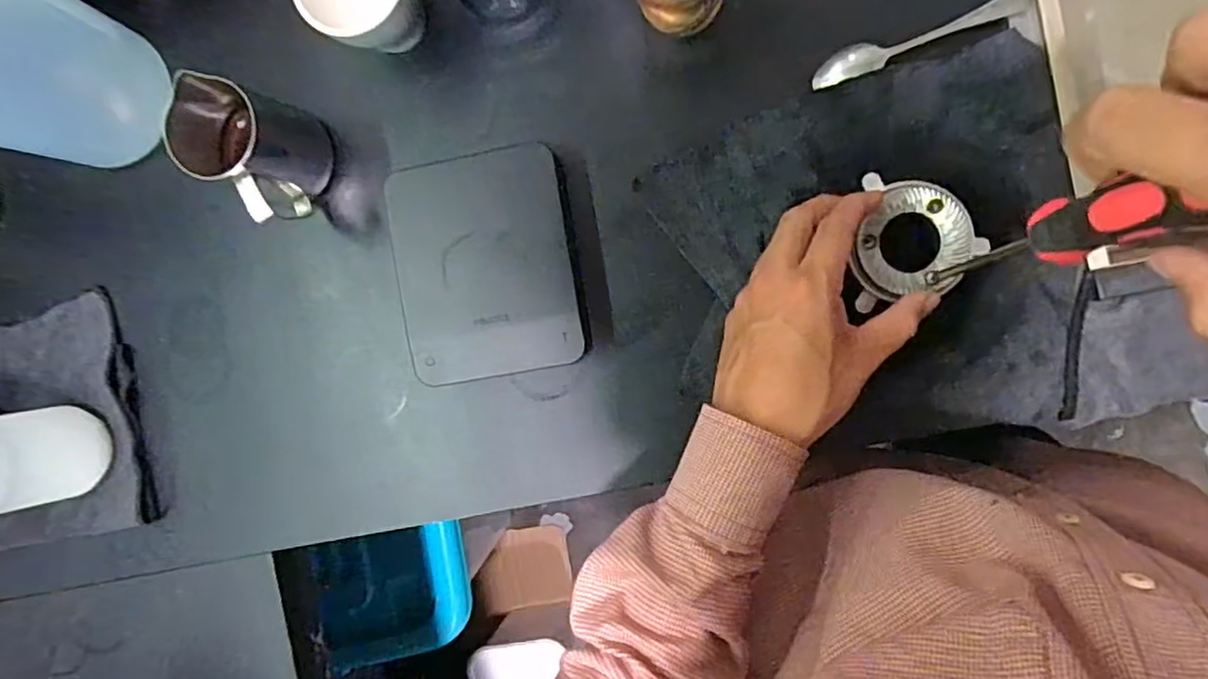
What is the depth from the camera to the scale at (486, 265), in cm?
48.1
